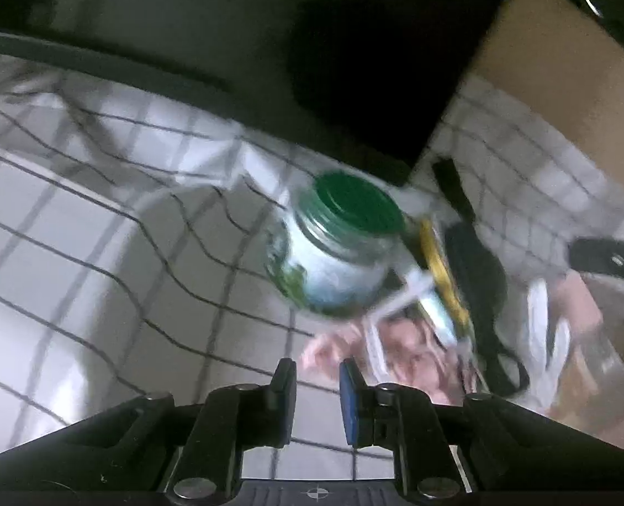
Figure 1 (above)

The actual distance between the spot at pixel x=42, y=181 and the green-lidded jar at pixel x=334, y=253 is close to eighteen centimetres.
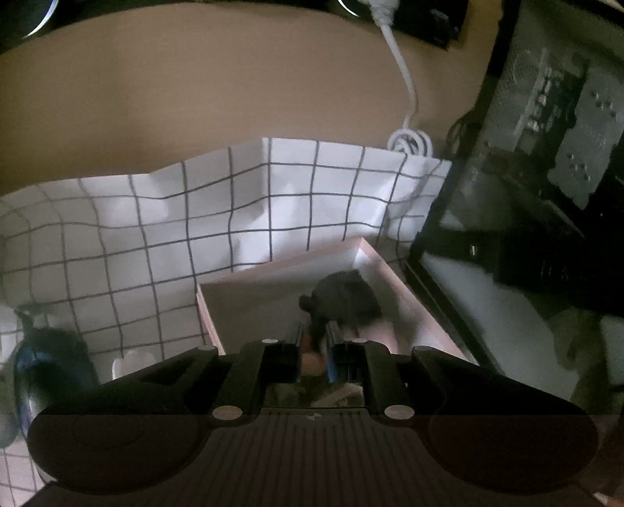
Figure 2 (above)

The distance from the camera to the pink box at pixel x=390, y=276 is thirty-one centimetres.
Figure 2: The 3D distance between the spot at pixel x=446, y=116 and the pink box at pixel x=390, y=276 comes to twenty-two centimetres.
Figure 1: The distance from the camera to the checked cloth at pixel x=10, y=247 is eighteen centimetres.
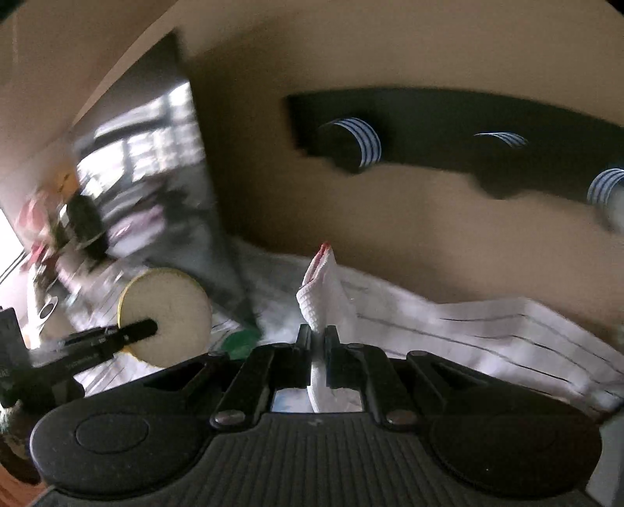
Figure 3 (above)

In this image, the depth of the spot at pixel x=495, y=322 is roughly thirty-one centimetres.
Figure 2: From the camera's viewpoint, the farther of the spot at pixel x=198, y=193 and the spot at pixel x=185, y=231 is the spot at pixel x=185, y=231.
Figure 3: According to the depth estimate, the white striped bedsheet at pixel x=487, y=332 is thirty-two centimetres from the camera.
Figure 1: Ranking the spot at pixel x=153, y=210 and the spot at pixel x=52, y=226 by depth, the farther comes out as the spot at pixel x=153, y=210.
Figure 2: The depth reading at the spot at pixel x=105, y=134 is nineteen centimetres.
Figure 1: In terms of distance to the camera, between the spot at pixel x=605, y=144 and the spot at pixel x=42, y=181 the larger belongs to the spot at pixel x=605, y=144.
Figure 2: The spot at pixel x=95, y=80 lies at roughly sixteen centimetres from the camera.
